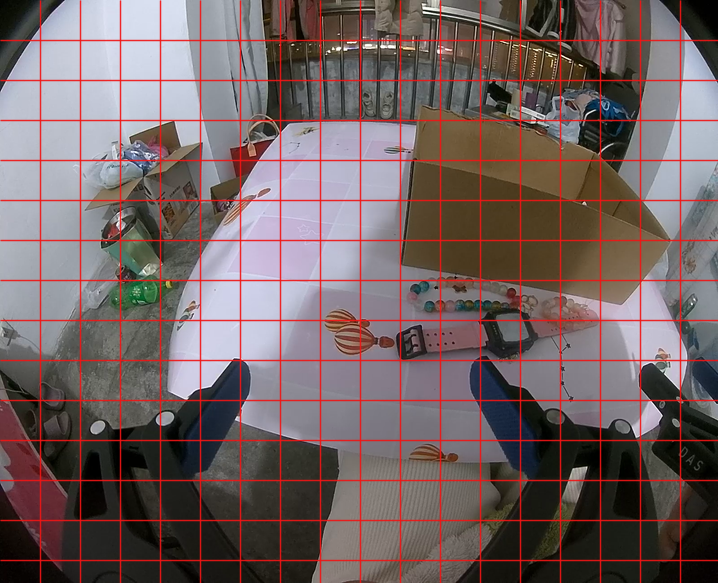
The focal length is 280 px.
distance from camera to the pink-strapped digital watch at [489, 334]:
0.205 m
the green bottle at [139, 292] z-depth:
0.758 m
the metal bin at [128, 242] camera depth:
0.769 m
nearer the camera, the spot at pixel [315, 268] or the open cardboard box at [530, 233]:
the open cardboard box at [530, 233]
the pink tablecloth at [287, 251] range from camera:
0.288 m
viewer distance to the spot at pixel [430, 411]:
0.183 m
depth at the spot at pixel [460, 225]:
0.217 m
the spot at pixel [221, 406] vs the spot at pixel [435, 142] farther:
the spot at pixel [435, 142]
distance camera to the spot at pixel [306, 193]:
0.363 m
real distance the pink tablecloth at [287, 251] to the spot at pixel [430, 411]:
0.211 m
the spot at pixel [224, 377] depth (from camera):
0.085 m
